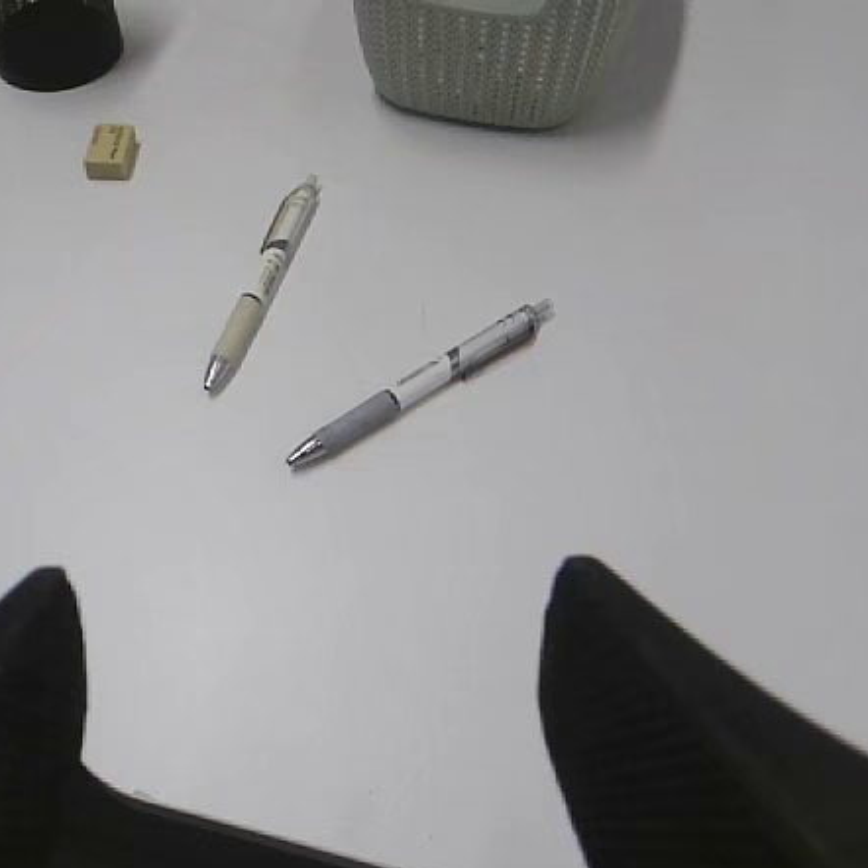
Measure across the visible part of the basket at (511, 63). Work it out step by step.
Physical span ≈ 12.2 cm
Edges: (368, 64), (607, 64)
Apparent span = 607 - 368 = 239 px
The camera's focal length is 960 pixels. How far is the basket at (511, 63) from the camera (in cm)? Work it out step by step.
Depth = focal length * physical span / apparent span = 960 * 12.2 / 239 = 49.0 cm
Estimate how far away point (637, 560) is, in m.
0.363
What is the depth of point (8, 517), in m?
0.385
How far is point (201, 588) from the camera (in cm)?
36.4
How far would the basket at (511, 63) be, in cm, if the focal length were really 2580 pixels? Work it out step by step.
Depth = focal length * physical span / apparent span = 2580 * 12.2 / 239 = 131.7 cm
